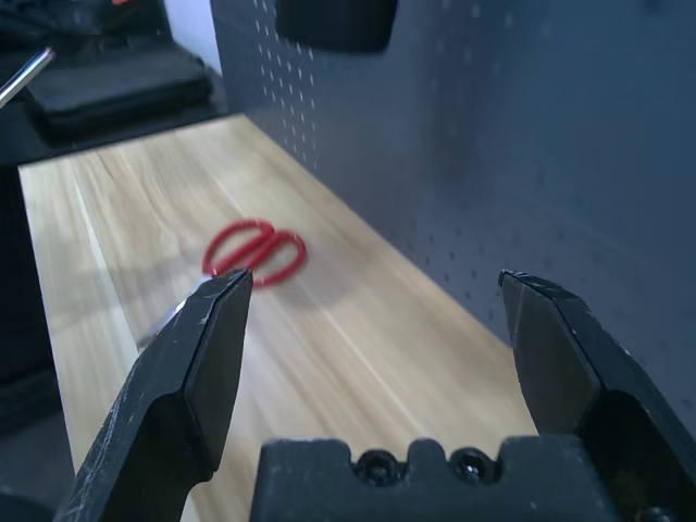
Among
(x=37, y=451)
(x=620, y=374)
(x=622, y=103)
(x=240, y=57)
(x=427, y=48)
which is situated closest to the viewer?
(x=620, y=374)

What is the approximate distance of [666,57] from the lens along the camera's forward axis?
17.9 centimetres

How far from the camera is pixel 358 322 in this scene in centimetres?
34.2

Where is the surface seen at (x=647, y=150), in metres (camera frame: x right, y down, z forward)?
(0.140, -0.050, 0.196)

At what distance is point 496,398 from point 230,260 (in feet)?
0.82

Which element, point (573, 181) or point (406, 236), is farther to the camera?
point (406, 236)

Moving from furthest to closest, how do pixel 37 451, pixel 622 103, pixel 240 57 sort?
pixel 37 451, pixel 240 57, pixel 622 103

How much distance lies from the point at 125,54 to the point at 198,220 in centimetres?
87.4

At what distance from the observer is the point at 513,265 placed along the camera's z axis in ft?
0.94

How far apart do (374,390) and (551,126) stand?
0.643 feet

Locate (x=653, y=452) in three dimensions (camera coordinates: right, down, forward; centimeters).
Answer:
(5.0, 3.1, 6.9)

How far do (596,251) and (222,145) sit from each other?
0.48 metres

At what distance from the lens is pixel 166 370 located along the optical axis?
8.5 cm

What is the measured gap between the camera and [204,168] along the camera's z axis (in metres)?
0.53

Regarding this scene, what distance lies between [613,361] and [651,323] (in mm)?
177

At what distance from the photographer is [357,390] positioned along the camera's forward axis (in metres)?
0.29

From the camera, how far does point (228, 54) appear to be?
599 mm

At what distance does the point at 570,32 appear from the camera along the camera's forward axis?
0.21 metres

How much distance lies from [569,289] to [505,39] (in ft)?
0.49

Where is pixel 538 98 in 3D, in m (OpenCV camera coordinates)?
(0.106, -0.087, 0.233)

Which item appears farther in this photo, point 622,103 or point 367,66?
point 367,66

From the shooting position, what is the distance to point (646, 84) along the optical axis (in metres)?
0.19

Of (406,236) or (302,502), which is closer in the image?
(302,502)
